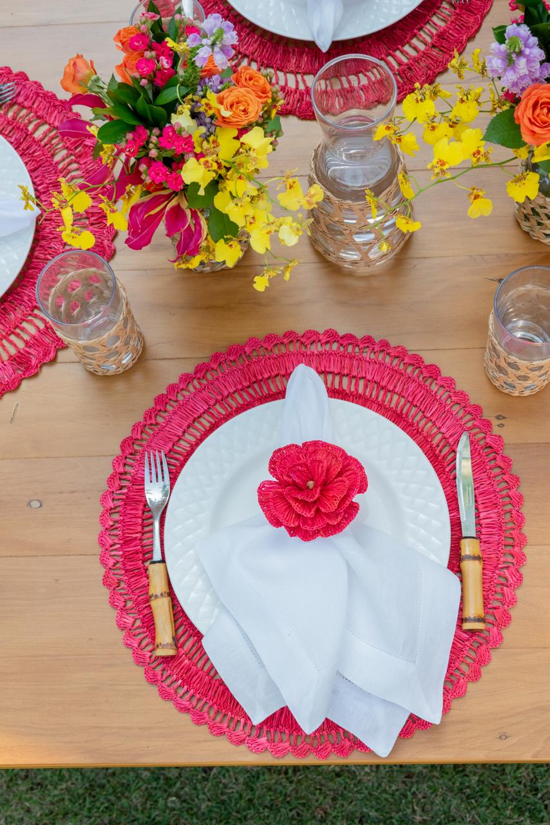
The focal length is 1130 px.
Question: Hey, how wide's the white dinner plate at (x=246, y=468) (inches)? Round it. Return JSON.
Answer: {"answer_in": 10}

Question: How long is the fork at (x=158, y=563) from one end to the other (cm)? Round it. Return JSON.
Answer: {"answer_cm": 19}

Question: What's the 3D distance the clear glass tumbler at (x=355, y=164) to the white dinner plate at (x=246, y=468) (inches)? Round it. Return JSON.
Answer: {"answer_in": 12}

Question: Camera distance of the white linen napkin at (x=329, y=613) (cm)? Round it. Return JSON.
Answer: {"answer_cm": 100}

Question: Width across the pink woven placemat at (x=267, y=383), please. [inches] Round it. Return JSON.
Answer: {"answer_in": 16}

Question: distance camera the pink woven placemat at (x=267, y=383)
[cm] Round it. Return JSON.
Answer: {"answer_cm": 113}

